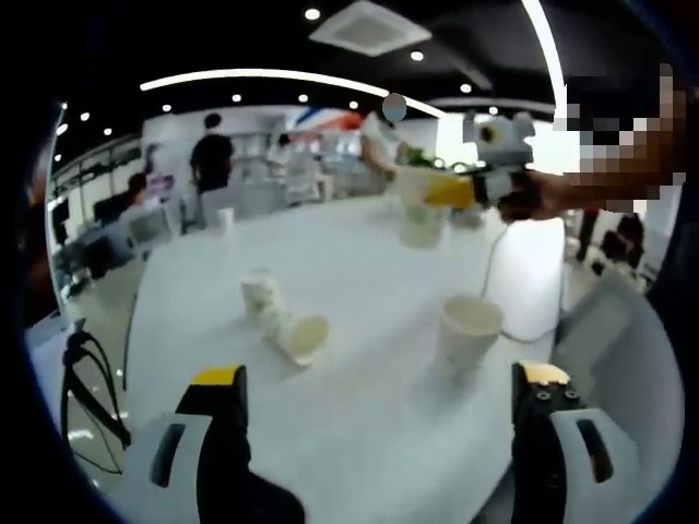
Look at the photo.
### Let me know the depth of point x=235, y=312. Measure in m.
It's 0.360 meters away.

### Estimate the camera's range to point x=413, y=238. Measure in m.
I'd say 0.245 meters.

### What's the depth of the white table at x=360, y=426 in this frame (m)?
The white table at x=360, y=426 sits about 0.204 meters away.

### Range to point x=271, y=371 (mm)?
260 millimeters from the camera.

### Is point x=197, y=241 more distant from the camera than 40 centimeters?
Yes.

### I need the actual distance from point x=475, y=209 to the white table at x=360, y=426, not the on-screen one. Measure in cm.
approx 88.7 centimeters

